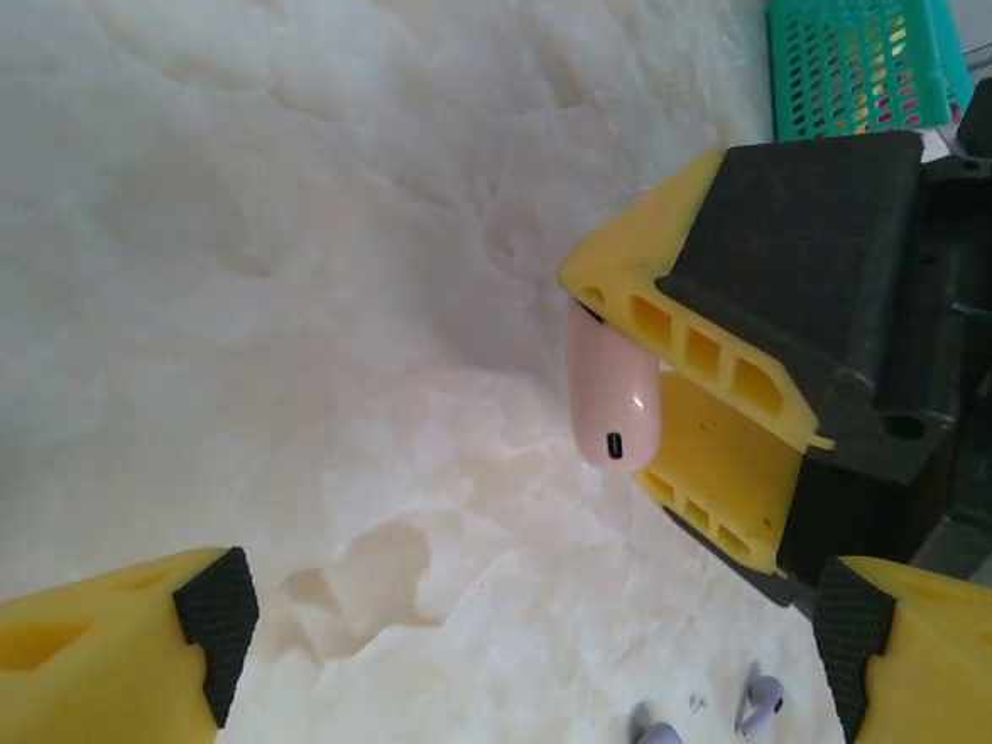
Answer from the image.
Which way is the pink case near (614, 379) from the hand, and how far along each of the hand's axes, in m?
right: 0.016 metres, then up: 0.005 metres, then forward: 0.052 metres
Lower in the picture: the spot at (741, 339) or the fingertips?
the fingertips
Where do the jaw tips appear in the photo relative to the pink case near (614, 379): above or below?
below
